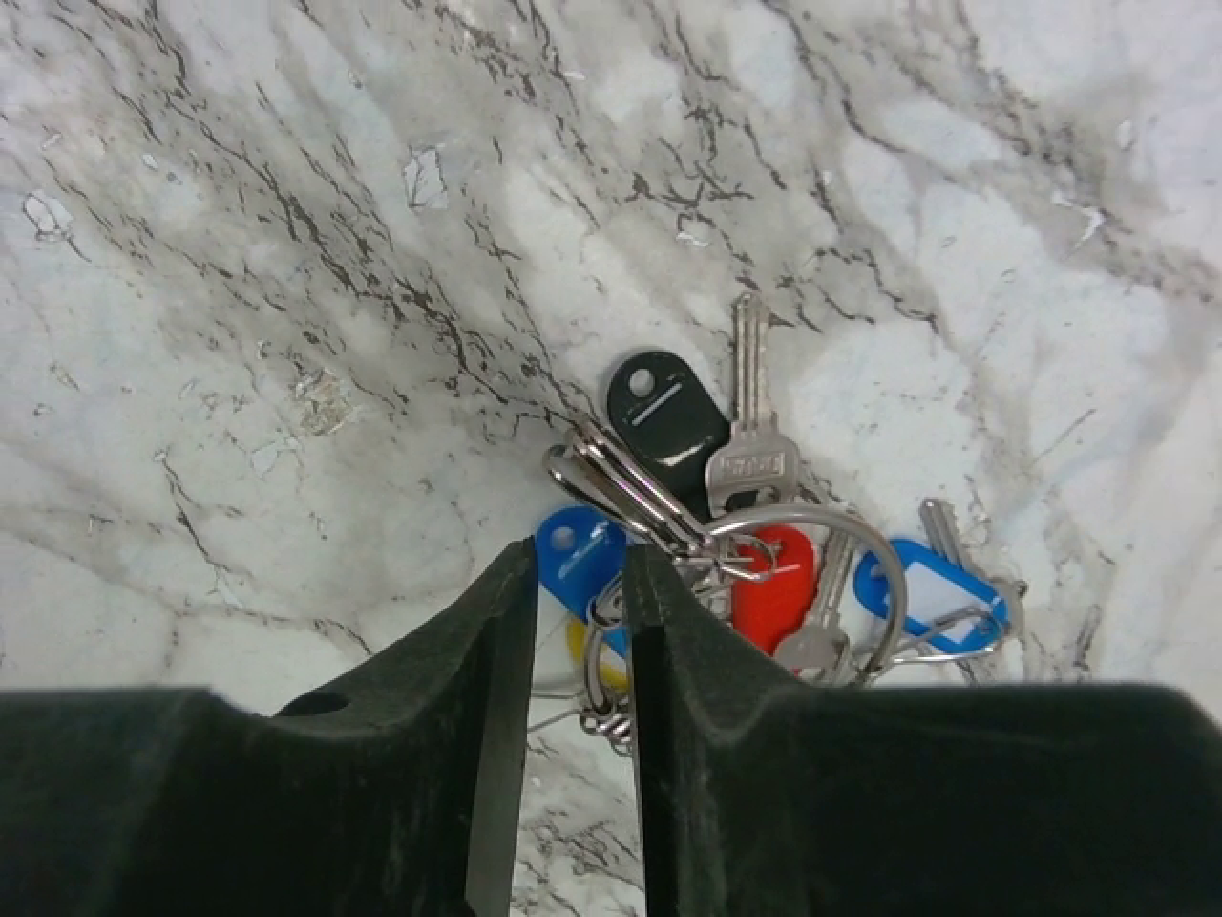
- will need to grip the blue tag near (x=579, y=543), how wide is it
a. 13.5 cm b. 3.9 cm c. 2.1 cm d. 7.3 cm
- c.
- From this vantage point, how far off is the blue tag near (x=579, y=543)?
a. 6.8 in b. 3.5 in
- a.
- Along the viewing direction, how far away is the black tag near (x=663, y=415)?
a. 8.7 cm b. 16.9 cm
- b.
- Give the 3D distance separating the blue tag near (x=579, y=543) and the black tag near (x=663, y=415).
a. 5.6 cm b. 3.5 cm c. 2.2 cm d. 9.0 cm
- b.
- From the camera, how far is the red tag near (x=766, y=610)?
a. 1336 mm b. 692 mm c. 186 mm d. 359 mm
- c.
